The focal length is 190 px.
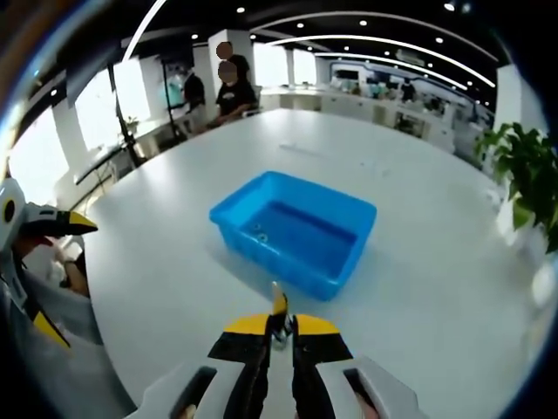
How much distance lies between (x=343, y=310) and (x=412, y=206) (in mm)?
246

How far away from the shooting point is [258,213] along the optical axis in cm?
27.5

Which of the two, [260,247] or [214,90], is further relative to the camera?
[214,90]

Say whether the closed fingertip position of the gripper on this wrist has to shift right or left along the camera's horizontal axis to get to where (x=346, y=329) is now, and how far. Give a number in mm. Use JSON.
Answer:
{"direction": "right", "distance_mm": 61}

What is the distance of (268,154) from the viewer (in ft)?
1.478

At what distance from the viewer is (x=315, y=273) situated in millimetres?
149

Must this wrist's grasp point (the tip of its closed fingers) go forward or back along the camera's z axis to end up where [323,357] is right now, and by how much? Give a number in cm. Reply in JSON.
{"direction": "back", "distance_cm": 6.8}

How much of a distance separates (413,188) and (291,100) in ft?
9.839

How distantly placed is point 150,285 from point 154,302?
0.028 m

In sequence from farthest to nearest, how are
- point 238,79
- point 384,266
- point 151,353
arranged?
1. point 238,79
2. point 384,266
3. point 151,353

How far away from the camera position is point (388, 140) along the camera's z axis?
55.3 cm

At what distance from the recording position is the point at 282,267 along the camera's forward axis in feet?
0.596

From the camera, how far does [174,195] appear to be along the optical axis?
34.1 cm

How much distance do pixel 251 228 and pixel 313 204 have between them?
0.302 feet

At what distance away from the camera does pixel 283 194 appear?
0.901 ft

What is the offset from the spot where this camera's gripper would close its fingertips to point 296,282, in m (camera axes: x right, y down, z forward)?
(0.011, -0.001, 0.057)

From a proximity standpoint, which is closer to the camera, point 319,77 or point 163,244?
point 163,244

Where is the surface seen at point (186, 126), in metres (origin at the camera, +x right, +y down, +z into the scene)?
(-1.131, -1.149, 1.768)

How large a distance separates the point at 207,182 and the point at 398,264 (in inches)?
15.03

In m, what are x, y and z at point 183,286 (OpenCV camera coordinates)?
(-0.120, 0.078, 0.194)

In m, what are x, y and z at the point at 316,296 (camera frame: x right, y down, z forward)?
(0.036, 0.075, 0.175)

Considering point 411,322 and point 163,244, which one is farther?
point 163,244

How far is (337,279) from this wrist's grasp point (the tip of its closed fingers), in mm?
47

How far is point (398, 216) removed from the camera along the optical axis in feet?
0.867

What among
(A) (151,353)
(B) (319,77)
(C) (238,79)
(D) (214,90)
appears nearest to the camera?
(A) (151,353)

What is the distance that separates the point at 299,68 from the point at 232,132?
5.164 m

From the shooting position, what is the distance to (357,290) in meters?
0.184
